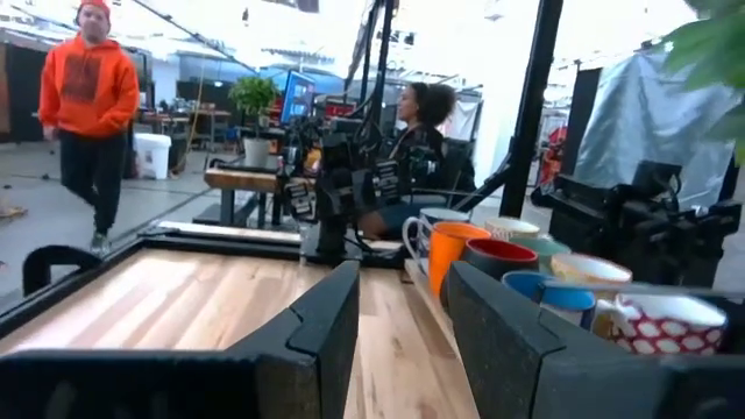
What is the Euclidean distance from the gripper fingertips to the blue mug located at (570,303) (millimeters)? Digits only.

287

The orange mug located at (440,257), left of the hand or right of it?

right

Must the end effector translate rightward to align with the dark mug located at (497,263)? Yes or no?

yes

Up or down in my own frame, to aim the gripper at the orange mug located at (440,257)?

down

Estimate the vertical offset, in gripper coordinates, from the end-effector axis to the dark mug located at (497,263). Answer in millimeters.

down: 144

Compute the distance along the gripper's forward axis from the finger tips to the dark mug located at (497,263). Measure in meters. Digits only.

0.284

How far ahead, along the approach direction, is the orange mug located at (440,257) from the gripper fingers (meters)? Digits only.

0.386

